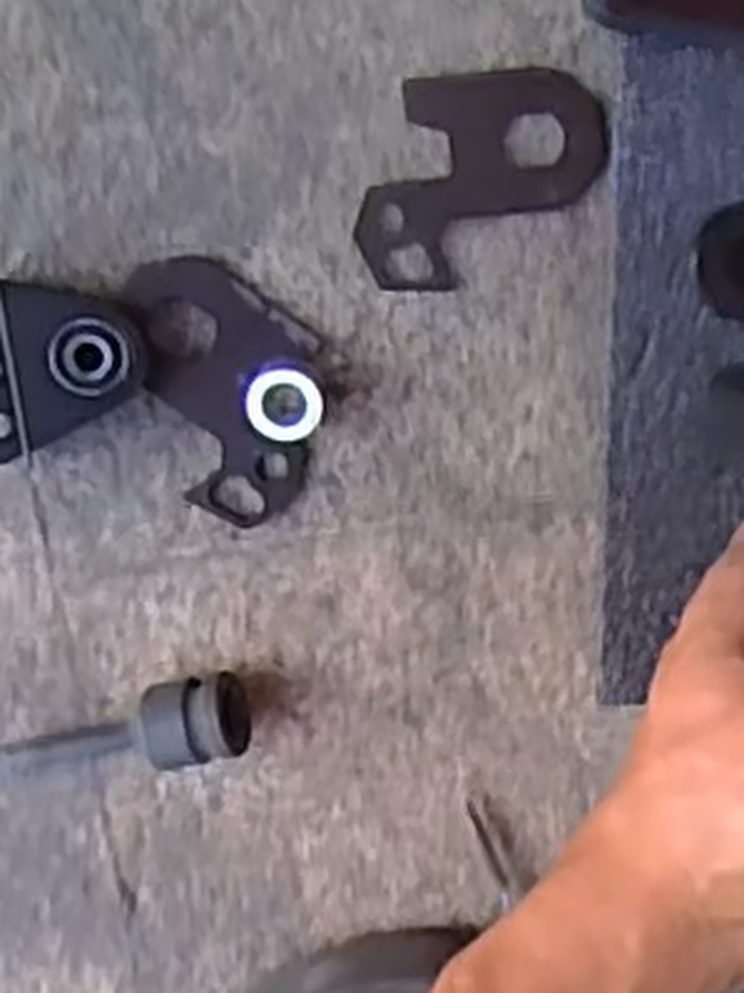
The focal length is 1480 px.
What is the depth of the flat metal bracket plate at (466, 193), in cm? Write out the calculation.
Edges: (369, 188), (587, 188)
Actual span ≈ 6.1 cm
Span in the image = 587 − 369 = 218 px
Distance = focal length × actual span / span in the image = 1480 × 6.1 / 218 = 41.4 cm
